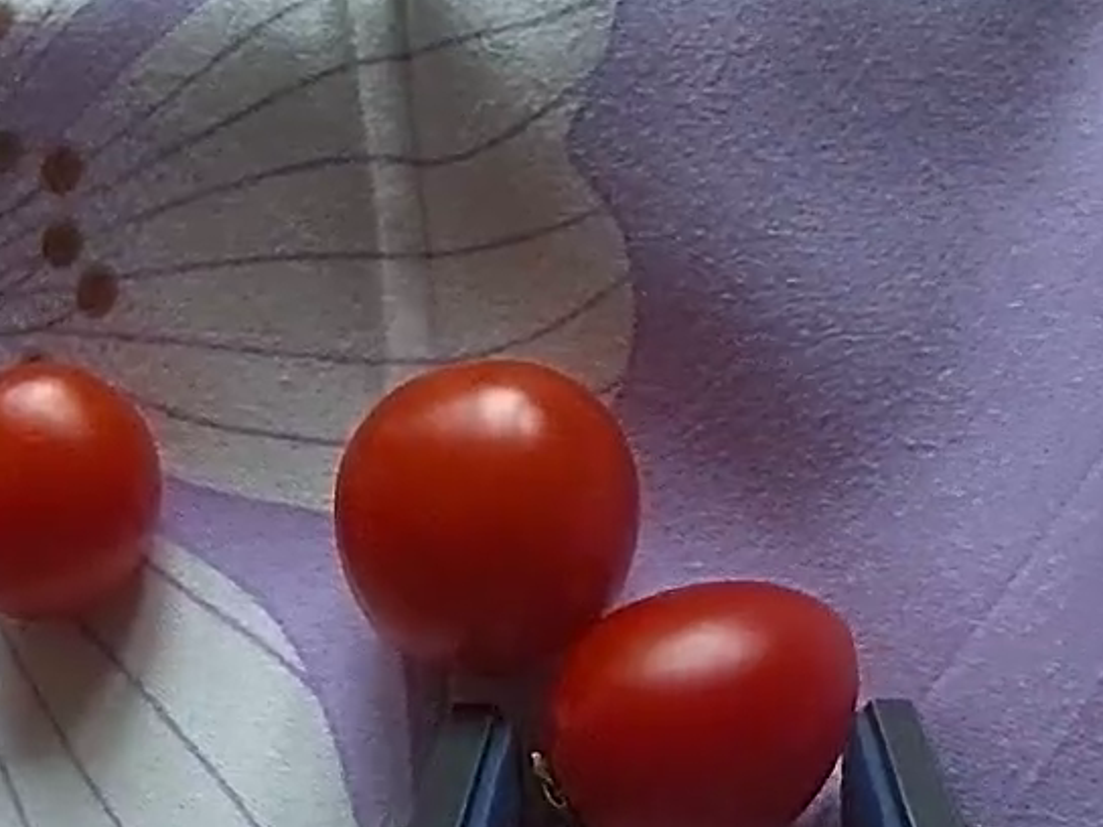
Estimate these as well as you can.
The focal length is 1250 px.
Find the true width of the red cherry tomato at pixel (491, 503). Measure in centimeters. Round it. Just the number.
3
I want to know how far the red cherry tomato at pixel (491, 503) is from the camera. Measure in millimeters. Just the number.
116
